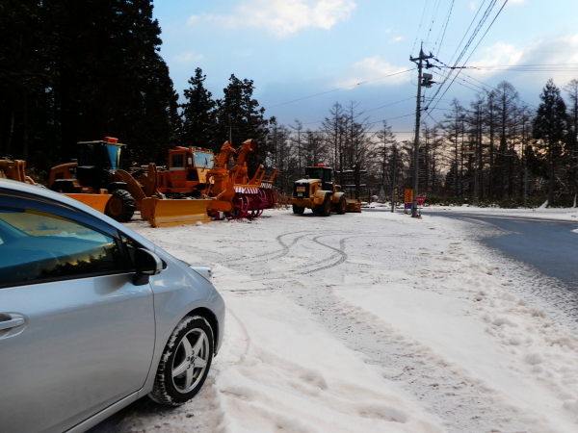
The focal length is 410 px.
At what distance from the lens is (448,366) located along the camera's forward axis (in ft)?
11.9

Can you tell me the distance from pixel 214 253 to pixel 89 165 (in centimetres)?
915

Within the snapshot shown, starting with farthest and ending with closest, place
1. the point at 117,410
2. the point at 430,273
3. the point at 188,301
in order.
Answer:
1. the point at 430,273
2. the point at 188,301
3. the point at 117,410

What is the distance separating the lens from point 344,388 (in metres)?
3.16

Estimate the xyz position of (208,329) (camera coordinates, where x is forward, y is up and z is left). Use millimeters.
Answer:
(2979, -830, 590)

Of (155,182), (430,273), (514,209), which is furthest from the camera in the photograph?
(514,209)

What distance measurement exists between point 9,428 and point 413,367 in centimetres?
302

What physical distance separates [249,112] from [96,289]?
4679 cm

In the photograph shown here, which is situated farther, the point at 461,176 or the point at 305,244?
the point at 461,176

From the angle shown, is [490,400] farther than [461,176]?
No

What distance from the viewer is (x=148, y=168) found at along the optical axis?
1678cm

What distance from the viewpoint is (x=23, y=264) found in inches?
75.2

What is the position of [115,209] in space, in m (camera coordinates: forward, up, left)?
(14.67, 0.26, 6.28)

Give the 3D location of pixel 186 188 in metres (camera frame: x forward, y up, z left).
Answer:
(17.66, 1.24, 4.46)

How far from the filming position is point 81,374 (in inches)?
78.7

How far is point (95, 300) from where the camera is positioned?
210cm

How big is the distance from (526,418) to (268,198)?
2008 centimetres

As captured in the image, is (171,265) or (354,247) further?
(354,247)

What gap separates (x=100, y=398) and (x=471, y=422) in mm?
2343

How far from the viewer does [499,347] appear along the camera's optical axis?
13.3ft

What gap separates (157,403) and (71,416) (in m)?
0.96

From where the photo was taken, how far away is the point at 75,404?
197 centimetres

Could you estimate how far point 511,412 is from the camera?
2869 mm
